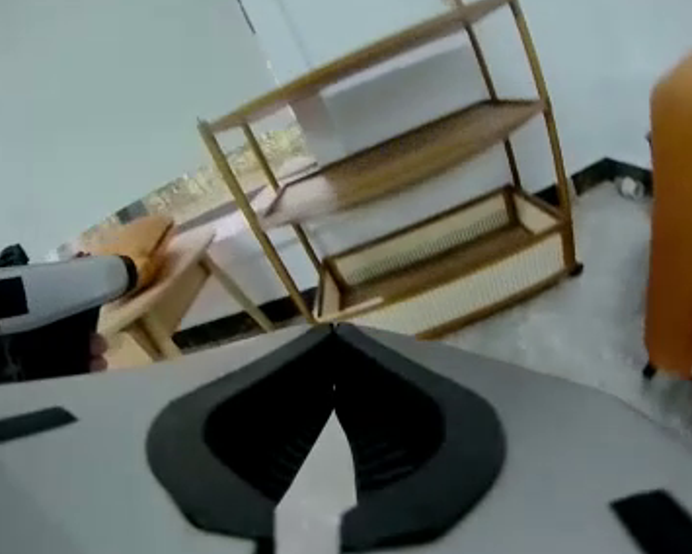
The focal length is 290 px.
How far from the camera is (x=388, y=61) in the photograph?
0.639m

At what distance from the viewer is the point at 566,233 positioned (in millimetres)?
592

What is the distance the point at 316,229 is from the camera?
2.998 feet

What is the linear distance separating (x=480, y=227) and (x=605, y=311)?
0.429 m

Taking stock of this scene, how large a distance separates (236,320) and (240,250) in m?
0.320

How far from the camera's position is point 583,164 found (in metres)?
0.780

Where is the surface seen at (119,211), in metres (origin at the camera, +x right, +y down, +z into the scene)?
(-0.969, -0.225, 1.060)

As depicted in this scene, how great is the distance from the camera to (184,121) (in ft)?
2.780

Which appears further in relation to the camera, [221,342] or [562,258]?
[221,342]

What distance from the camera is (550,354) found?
0.598 metres

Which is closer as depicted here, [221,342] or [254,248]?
[254,248]

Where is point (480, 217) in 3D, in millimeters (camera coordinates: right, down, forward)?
(419, -169, 863)

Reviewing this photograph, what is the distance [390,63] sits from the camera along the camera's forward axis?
64.1 cm

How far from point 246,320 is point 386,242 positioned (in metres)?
0.611

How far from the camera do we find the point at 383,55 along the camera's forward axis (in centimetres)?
45.1

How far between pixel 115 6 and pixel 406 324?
55.50 inches

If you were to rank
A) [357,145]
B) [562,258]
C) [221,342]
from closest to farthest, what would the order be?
[562,258], [357,145], [221,342]

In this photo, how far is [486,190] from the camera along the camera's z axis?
85.7 cm

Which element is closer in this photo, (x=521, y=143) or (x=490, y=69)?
(x=490, y=69)

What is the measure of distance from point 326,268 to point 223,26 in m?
0.871

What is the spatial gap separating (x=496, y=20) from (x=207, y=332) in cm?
147.4

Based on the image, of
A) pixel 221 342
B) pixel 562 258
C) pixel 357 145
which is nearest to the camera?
pixel 562 258

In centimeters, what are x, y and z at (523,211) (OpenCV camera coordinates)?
(53.0, -16.9, 79.4)
